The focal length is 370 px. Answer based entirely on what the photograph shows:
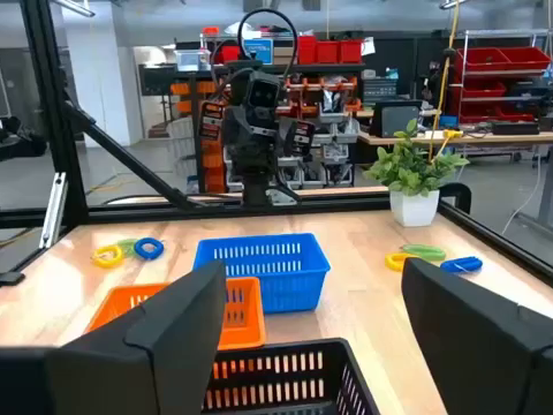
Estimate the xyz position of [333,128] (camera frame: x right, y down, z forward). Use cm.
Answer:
(35.7, -49.3, 231.2)

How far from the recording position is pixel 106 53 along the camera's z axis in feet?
15.963

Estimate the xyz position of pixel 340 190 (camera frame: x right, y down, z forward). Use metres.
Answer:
(0.149, -0.039, 0.863)

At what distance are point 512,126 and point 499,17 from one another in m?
3.237

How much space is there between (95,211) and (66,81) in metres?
0.252

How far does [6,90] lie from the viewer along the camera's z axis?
178.18 inches

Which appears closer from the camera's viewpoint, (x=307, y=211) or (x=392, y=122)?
(x=307, y=211)

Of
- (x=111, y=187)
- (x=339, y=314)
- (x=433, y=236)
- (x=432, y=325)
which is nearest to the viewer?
(x=432, y=325)

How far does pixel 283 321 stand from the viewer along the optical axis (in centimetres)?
41.1

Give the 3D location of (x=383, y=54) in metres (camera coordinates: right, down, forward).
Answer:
(1.348, -1.931, 4.661)

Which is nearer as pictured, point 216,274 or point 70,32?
point 216,274

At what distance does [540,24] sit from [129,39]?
541.9cm

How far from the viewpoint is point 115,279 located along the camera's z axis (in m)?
0.514

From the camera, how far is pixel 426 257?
543 mm

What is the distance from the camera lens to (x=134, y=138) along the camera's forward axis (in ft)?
16.921

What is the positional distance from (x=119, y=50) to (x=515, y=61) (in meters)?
5.141

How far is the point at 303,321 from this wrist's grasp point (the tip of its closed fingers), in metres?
0.321

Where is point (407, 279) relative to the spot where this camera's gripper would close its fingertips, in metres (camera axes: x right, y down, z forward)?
(0.025, 0.001, -0.009)

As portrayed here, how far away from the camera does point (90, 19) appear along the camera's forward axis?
15.589 feet

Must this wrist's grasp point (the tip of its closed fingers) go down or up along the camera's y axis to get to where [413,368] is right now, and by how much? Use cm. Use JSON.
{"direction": "down", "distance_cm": 12.5}

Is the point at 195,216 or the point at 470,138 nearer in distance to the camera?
the point at 195,216

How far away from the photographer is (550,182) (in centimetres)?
269.7

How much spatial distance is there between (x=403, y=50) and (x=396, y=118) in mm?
2838

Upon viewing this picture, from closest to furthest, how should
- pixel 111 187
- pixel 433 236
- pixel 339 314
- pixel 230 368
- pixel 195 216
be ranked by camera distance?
pixel 230 368 < pixel 339 314 < pixel 433 236 < pixel 195 216 < pixel 111 187

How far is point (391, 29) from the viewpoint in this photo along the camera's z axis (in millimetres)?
4681

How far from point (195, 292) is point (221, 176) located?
2.761m

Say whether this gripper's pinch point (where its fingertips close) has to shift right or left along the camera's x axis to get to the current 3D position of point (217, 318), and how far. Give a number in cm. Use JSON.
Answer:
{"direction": "left", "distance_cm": 2.5}
